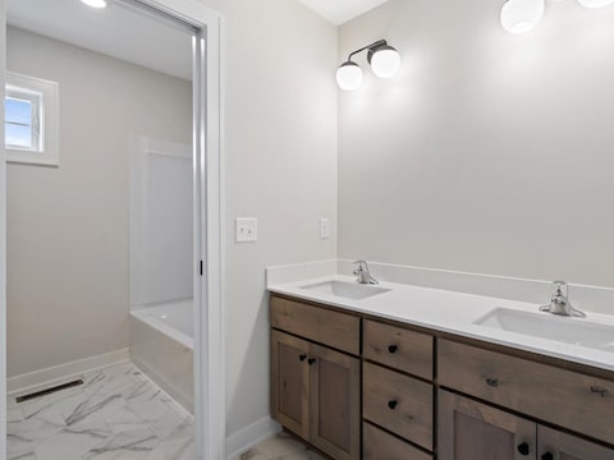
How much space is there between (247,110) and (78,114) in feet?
5.64

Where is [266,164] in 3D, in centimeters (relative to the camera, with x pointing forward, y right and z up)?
(191, -21, 36)

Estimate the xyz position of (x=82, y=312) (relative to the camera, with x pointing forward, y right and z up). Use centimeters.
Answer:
(284, -169, -62)

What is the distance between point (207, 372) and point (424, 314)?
1.05m

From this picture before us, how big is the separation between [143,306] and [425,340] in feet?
8.61

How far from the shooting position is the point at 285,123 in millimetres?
1990

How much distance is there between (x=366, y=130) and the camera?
2.10m

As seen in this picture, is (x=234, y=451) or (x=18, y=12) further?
(x=18, y=12)

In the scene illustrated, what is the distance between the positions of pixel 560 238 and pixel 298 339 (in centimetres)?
129

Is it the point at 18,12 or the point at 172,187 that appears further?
the point at 172,187

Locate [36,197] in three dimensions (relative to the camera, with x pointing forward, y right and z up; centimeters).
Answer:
(262, -188, 24)

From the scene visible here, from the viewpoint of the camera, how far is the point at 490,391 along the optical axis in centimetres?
108

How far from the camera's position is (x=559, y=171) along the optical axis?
4.46 ft

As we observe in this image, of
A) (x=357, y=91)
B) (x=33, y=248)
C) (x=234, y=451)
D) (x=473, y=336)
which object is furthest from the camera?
(x=33, y=248)

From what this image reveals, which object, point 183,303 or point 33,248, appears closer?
point 33,248

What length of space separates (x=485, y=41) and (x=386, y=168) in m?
0.79

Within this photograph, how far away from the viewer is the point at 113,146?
2.94 m

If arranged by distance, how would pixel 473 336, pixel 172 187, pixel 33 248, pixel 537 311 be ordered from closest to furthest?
pixel 473 336
pixel 537 311
pixel 33 248
pixel 172 187

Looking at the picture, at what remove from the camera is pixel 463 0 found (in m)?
1.63

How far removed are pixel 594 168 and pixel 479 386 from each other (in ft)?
3.19

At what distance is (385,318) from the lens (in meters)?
1.38

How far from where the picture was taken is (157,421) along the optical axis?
85.1 inches

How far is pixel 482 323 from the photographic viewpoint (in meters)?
1.31
